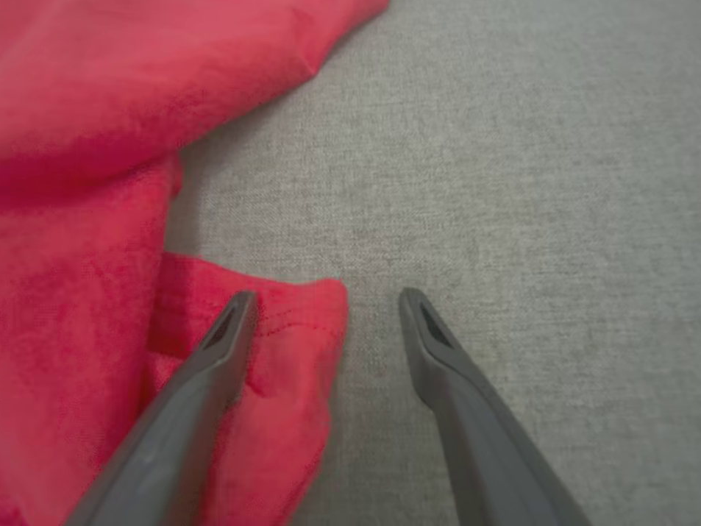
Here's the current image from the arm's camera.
Could you estimate how far the jersey at (251, 71) is from the camera (cm)? Roughly is fine. 13 centimetres
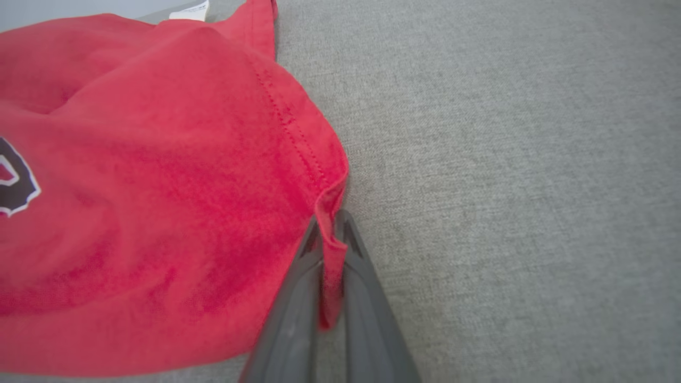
Could you estimate how far the spot at pixel (561, 336) is from the camera (cm)? Roughly is fine. 7 centimetres
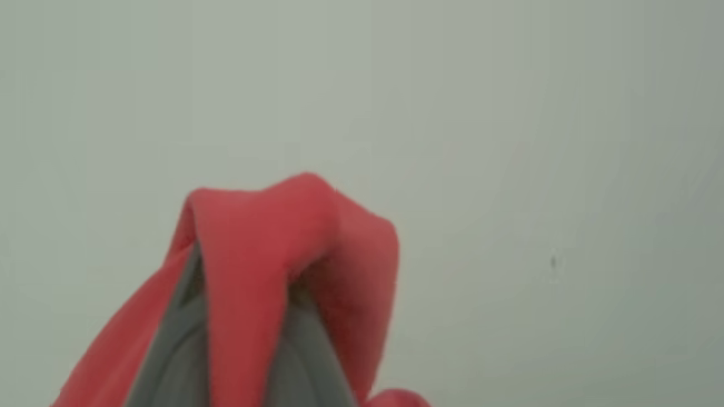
Could you estimate how far the spot at pixel (139, 238) is from the camera (cm)? Roughly is fine. 43 centimetres
